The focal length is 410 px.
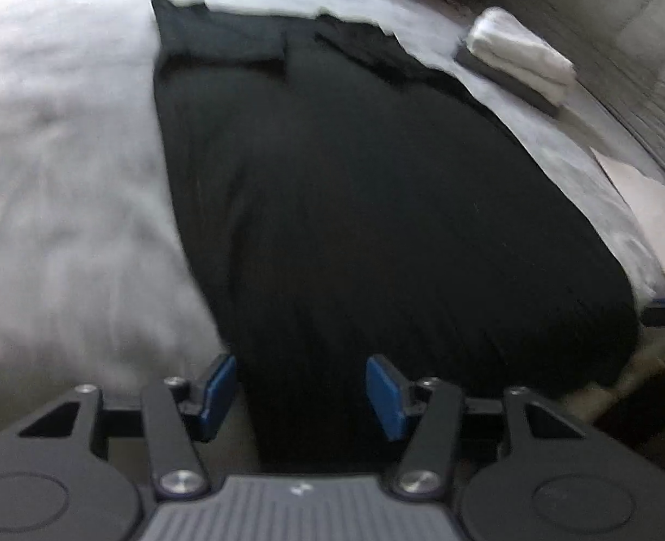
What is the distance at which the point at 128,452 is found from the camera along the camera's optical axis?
124mm

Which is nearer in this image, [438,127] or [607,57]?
[438,127]

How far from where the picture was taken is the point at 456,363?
194mm

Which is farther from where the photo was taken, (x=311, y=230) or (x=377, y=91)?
(x=377, y=91)

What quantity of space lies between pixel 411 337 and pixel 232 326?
3.34 inches

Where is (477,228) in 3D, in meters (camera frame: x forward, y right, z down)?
(0.268, 0.101, -0.029)

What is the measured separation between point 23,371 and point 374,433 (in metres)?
0.149

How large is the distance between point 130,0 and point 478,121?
0.461 m

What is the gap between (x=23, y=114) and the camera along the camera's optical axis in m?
0.211

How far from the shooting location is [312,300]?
189 mm

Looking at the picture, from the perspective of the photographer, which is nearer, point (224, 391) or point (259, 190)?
point (224, 391)

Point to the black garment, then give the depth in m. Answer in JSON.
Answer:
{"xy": [359, 210], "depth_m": 0.240}

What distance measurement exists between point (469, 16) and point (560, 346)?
100.6 cm

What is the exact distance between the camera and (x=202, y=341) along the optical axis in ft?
0.532

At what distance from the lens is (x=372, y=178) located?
26.6 cm

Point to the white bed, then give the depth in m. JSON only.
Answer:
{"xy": [22, 188], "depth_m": 0.175}

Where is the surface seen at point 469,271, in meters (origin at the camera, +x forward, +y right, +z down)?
(0.237, 0.083, 0.000)

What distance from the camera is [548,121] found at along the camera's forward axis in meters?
0.526

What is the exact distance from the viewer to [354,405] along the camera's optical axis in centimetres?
16.7
